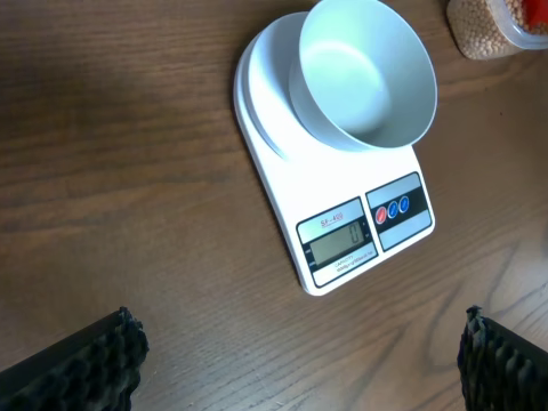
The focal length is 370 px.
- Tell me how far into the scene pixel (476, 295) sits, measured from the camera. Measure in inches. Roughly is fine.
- It's roughly 15 in from the lens.
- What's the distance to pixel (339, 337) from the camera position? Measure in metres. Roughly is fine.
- I'd say 0.31 m.
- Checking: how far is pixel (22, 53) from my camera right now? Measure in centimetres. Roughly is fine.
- Its depth is about 26 cm.
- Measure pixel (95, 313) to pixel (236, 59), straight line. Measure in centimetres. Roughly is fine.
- My estimate is 22 cm.
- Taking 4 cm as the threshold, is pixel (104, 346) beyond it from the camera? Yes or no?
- yes
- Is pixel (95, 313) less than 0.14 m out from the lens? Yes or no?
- no
